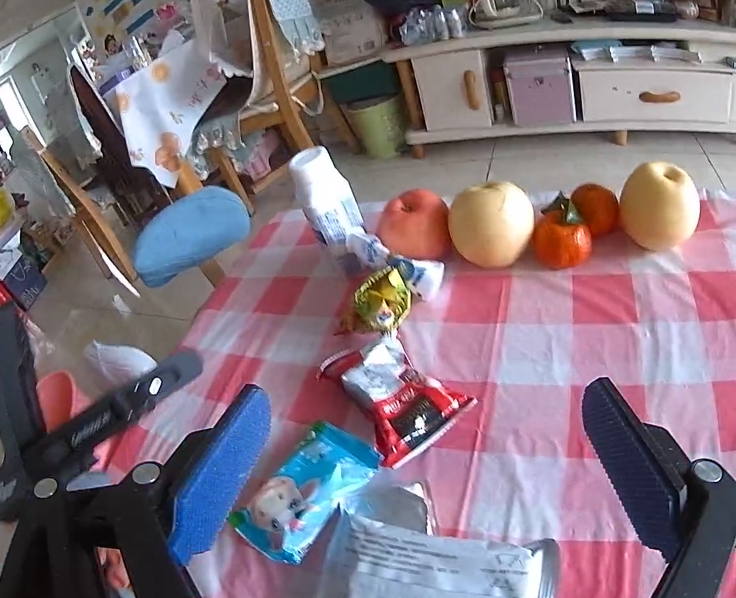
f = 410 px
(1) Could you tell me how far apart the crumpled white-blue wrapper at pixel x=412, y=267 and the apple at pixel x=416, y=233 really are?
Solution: 4.7 centimetres
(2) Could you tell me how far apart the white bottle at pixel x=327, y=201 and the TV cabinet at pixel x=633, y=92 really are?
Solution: 119.1 centimetres
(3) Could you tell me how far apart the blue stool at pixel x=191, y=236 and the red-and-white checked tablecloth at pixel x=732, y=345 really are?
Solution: 84.9 centimetres
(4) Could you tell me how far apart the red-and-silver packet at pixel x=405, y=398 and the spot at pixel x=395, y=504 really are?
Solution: 7.9 centimetres
